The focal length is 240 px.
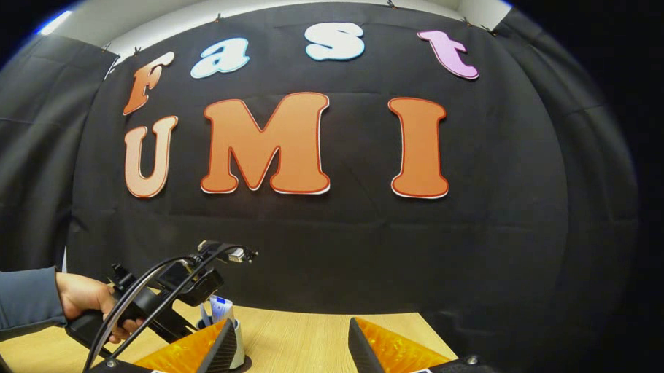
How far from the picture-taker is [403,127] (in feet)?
1.75

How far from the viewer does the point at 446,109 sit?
0.53m

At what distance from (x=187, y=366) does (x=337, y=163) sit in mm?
508

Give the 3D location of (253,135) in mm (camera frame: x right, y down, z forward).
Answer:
(-189, -149, 548)

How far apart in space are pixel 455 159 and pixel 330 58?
0.44m

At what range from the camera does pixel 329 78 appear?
0.55 meters

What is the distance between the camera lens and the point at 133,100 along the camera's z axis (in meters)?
0.57

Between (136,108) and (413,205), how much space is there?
945 mm

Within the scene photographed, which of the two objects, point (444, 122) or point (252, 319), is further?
point (444, 122)

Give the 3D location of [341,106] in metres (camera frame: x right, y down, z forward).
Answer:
(0.031, -0.224, 0.546)

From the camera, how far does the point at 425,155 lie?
528 millimetres

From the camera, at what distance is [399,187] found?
1.729 feet

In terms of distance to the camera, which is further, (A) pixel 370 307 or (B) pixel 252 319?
(A) pixel 370 307

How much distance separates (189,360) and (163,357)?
0.050 ft

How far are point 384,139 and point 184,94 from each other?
0.60m

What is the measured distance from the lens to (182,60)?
58.5 centimetres

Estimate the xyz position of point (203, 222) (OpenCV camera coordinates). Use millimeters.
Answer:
(-338, 101, 541)

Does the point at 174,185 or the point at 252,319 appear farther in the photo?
the point at 174,185

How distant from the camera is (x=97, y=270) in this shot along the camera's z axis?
42.6cm

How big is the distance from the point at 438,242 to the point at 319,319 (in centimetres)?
36.3

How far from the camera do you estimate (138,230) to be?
0.54 m
